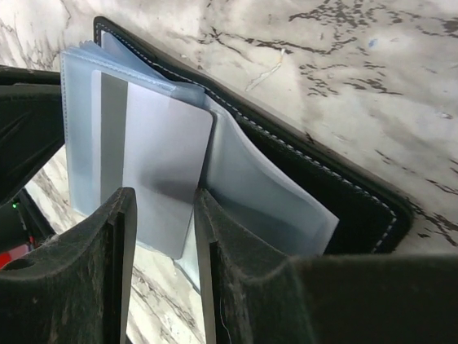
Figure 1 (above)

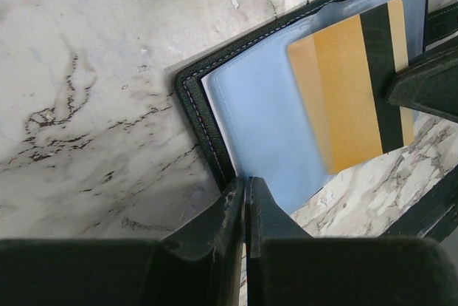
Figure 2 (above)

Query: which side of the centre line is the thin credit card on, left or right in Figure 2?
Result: Right.
